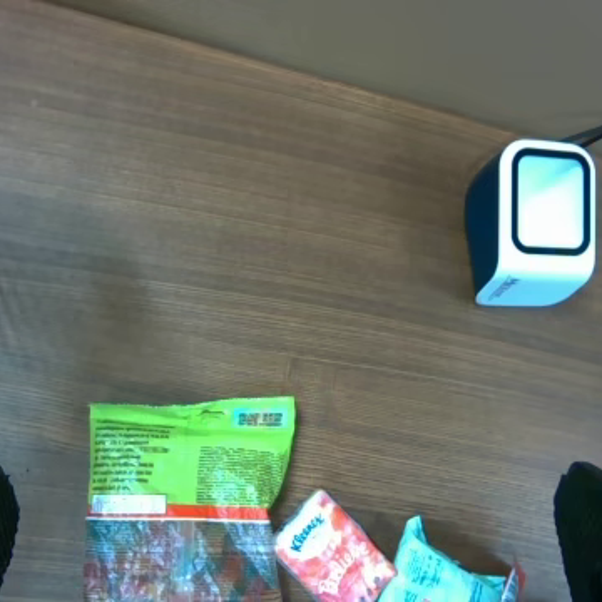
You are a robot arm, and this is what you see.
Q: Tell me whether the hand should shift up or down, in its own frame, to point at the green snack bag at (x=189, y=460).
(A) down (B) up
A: A
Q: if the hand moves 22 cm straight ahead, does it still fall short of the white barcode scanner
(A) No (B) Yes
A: B
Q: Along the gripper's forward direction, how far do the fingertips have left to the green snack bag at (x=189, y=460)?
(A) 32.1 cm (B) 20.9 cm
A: B
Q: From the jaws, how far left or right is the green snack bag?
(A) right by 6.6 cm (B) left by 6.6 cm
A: B
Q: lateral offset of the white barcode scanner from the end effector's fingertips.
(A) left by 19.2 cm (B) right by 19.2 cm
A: B
